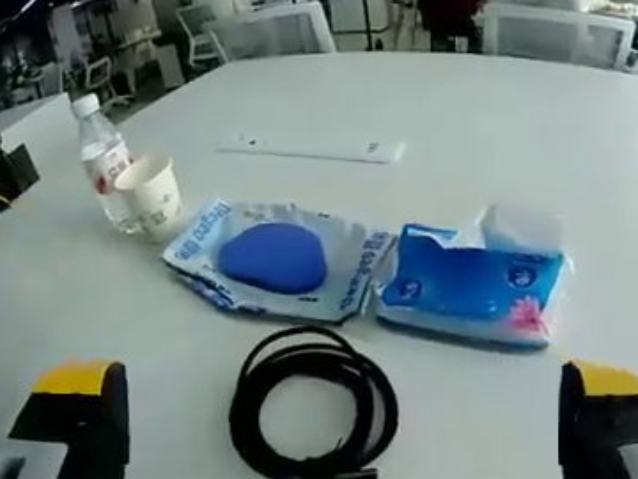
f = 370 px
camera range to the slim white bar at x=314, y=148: 561mm
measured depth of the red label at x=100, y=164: 392mm
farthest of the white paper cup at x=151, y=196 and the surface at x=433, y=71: the surface at x=433, y=71
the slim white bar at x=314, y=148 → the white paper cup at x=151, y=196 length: 268mm
